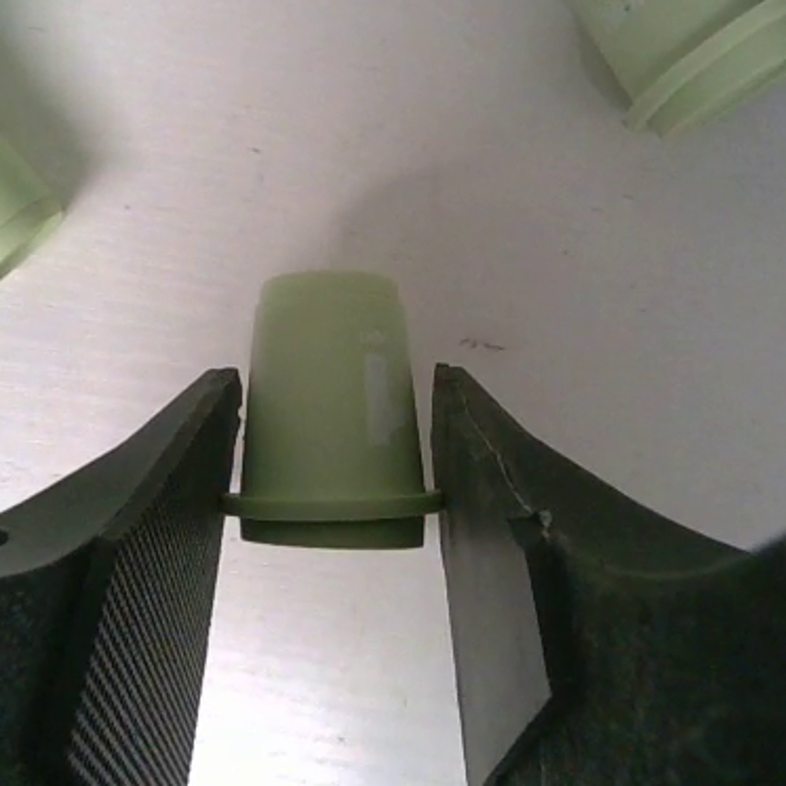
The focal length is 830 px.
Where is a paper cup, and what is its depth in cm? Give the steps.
Location: (333, 468)
Endpoints: (332, 272), (332, 546)
Apparent size = 546 - 272 = 274 px
Actual size ~ 4.6 cm
Depth = focal length * actual size / apparent size = 830 * 4.6 / 274 = 13.9 cm
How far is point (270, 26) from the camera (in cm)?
16.3
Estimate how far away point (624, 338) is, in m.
0.162
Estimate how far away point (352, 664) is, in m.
0.160
